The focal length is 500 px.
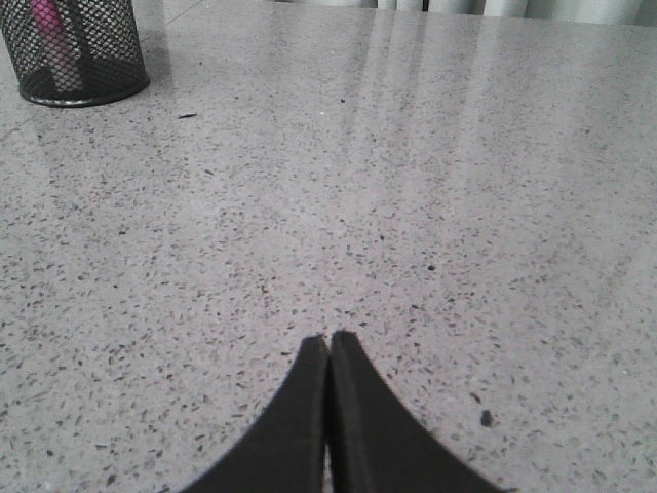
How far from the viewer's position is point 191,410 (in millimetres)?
153

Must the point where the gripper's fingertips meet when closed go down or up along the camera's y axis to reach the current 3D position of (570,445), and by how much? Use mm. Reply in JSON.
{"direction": "down", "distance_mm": 30}

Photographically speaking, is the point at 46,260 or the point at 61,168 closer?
the point at 46,260

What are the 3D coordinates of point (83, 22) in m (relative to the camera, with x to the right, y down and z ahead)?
(-0.154, -0.132, 0.313)

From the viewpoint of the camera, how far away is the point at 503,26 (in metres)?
0.509

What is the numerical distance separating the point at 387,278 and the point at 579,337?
7.2 cm

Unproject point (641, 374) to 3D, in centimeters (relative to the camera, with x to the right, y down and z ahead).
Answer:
(10.4, 4.7, 17.1)

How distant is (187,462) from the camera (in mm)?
140

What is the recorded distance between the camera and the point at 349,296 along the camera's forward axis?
195 millimetres

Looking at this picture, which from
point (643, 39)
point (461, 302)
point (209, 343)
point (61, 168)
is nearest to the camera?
point (209, 343)

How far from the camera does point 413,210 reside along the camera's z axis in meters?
0.243

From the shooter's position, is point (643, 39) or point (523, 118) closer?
point (523, 118)

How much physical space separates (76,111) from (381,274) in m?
0.229

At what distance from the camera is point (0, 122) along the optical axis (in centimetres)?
29.6

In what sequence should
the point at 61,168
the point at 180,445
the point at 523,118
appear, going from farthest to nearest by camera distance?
the point at 523,118 > the point at 61,168 > the point at 180,445

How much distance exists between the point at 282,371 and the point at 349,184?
120 mm

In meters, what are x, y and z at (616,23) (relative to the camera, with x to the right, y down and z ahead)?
(0.311, -0.233, 0.555)

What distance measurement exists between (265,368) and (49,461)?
0.064 m

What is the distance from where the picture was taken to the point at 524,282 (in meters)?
0.205

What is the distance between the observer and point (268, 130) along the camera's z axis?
305mm

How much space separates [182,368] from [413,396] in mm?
75

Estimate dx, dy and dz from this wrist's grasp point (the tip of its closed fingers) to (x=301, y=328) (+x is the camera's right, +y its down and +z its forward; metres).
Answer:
(-0.012, 0.001, 0.064)

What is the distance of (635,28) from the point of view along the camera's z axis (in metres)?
0.525

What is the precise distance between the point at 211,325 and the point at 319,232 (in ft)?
0.222

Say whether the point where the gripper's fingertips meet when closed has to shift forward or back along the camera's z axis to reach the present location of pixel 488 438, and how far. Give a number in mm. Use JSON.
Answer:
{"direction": "forward", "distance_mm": 33}

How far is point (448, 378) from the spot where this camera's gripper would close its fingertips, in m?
0.064

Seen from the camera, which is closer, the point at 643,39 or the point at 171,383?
the point at 171,383
